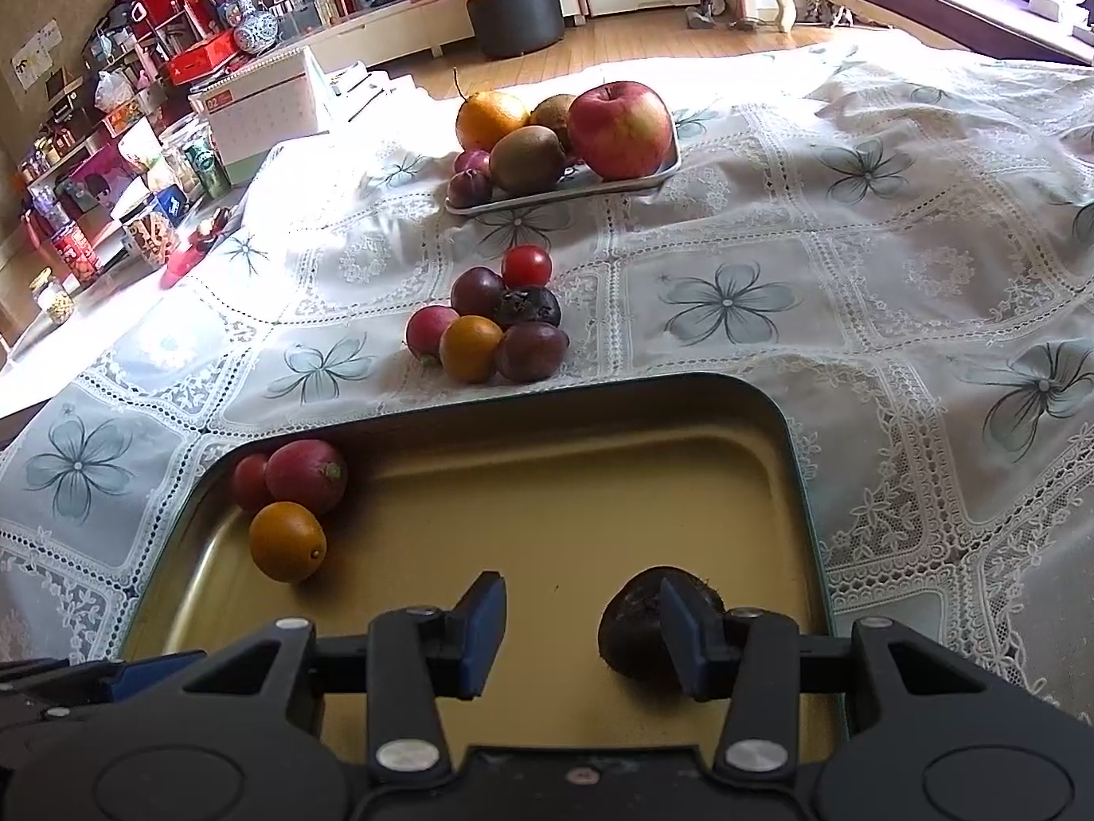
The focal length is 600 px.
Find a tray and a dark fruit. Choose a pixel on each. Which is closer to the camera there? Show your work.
Tray: at (568, 490), depth ≈ 26.8 cm
Dark fruit: at (520, 304), depth ≈ 34.9 cm
Compare the depths: 26.8 < 34.9
Closer to the camera: tray
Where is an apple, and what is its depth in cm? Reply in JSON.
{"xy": [617, 124], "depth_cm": 37.2}
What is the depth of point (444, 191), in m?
0.472
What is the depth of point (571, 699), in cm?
20.8
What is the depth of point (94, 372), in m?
0.302
